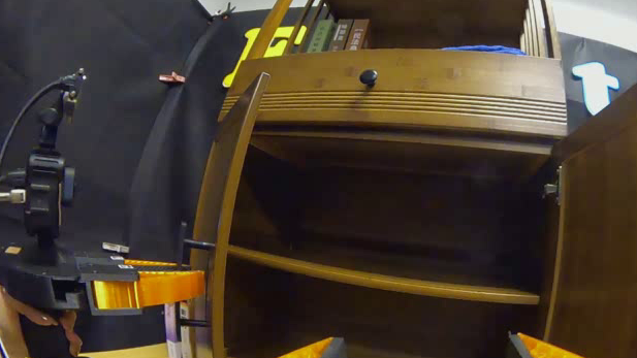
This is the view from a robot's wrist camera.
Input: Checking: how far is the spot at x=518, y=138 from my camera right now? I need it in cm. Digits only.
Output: 40.6
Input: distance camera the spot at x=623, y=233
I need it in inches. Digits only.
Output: 7.3
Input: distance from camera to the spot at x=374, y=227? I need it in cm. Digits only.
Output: 89.2
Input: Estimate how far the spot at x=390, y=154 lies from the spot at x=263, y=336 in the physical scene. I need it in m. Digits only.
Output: 0.635
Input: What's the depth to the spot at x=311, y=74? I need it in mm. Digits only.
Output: 574
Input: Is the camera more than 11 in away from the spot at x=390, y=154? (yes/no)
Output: yes
